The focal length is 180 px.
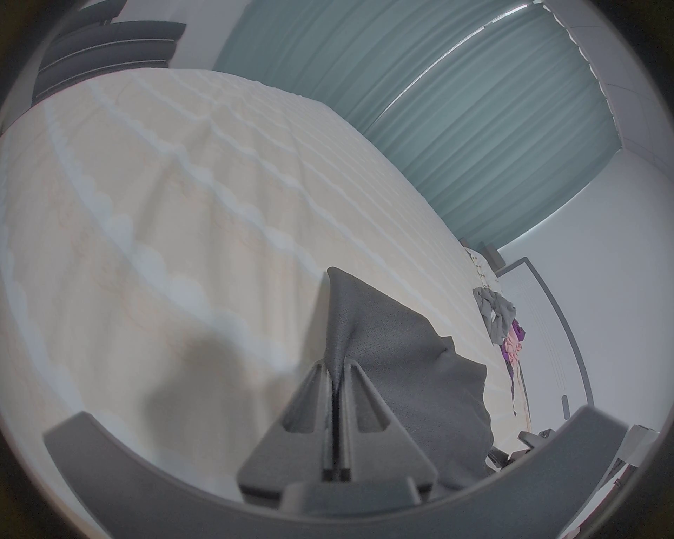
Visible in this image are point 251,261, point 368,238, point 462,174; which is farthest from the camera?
point 462,174

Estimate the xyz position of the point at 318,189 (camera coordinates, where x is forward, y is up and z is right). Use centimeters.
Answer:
(22.0, 10.2, -2.2)

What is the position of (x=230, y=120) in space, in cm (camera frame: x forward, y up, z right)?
(17.6, 19.6, -13.9)

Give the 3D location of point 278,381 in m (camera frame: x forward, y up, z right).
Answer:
(0.088, -0.061, -0.031)

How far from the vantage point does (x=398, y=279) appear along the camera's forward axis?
9.23 inches

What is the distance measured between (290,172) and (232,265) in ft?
0.48

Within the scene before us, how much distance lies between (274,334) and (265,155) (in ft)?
0.64

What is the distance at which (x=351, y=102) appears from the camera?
1.05 m

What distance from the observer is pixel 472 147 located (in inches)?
40.72

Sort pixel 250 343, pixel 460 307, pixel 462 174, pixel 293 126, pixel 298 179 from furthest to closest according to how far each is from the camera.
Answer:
pixel 462 174 → pixel 460 307 → pixel 293 126 → pixel 298 179 → pixel 250 343

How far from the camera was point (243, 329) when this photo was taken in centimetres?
9.1

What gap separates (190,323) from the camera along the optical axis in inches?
2.90

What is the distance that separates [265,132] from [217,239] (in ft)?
0.69

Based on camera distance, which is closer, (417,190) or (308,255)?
(308,255)

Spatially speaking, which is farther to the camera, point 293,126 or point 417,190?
point 417,190

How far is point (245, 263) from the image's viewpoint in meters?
0.11

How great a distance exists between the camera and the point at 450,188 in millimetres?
1309

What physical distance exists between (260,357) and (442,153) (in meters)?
1.67

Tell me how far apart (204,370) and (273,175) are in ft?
0.59

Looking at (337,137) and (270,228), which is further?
(337,137)

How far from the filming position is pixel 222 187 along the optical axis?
0.407 ft

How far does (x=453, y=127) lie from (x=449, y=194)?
1.840 feet

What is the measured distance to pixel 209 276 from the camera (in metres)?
0.09
